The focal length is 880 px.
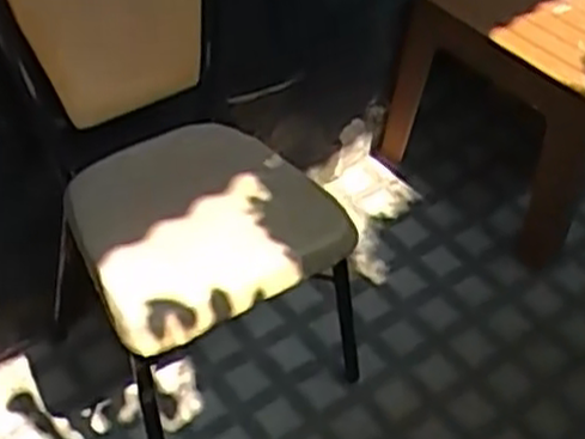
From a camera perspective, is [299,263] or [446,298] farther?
[446,298]

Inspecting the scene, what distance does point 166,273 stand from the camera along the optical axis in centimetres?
115.5

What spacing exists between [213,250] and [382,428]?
1.871 ft

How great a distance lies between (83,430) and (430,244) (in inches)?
30.30

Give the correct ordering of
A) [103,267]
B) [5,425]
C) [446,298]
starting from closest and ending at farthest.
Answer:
[103,267]
[5,425]
[446,298]

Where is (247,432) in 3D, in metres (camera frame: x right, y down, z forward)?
(-0.078, 0.369, 1.553)

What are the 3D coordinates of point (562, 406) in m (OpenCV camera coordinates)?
(0.494, 0.341, 1.610)

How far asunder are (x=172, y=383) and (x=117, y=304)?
49.1 centimetres

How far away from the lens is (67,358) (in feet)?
5.245

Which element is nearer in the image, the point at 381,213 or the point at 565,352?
the point at 565,352

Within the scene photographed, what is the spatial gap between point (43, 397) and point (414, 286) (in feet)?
2.362

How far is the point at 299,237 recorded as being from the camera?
1220 millimetres

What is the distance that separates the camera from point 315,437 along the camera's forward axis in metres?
1.558

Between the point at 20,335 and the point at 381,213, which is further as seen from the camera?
the point at 381,213

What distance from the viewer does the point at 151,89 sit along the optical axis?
4.124ft

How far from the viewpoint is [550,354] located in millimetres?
1646

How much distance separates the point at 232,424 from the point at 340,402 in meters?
0.195

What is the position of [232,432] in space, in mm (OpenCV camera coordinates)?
(-103, 369, 1554)

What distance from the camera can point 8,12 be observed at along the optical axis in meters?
1.096

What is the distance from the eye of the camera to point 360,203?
1.836m

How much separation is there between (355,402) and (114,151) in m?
0.636

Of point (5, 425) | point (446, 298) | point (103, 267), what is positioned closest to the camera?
point (103, 267)

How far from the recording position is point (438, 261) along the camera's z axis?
178.2 centimetres
